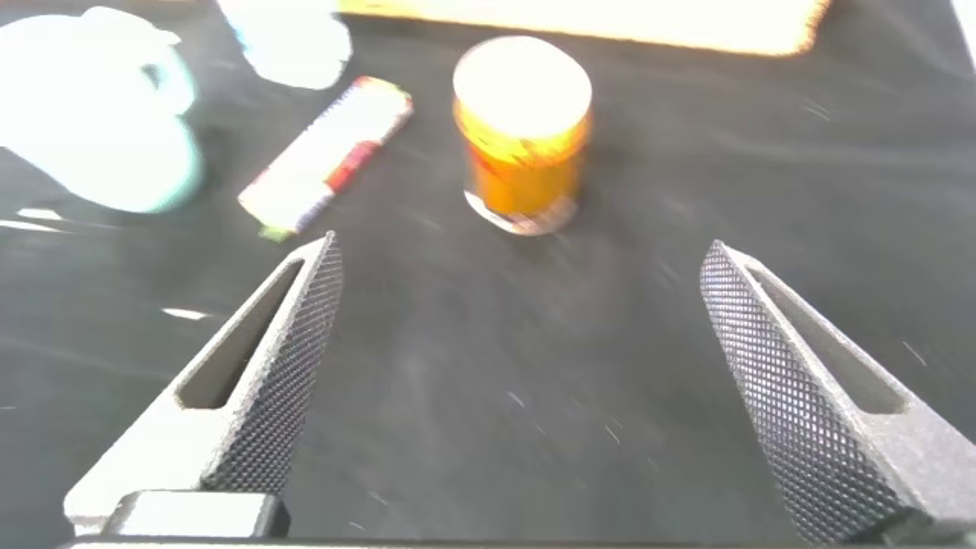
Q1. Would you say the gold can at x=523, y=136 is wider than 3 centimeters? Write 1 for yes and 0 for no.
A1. 1

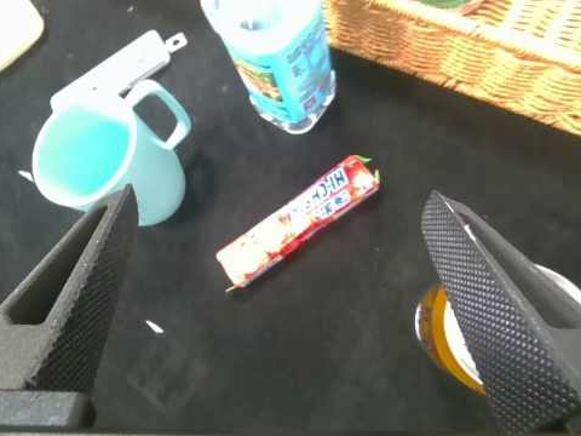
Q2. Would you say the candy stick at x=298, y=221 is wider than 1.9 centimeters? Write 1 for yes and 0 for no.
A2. 1

